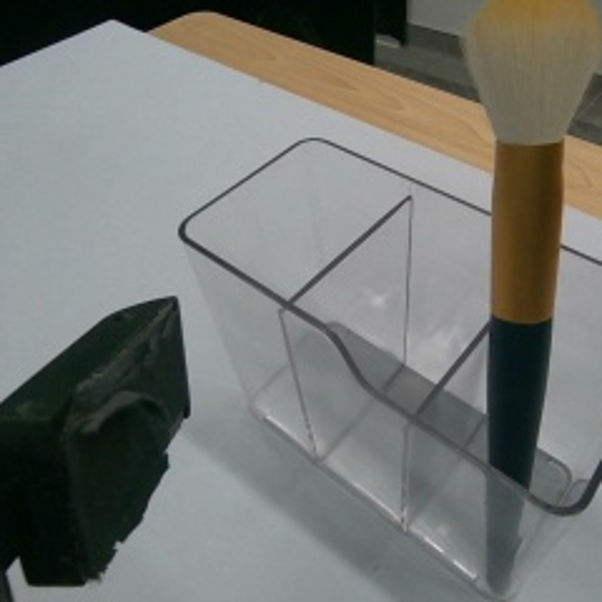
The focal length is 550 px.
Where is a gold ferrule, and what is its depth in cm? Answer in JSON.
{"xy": [528, 184], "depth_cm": 12.6}
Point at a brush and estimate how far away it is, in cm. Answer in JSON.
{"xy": [533, 38], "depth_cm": 11.1}
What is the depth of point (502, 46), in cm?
11.3
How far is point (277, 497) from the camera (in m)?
0.207
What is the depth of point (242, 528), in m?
0.200
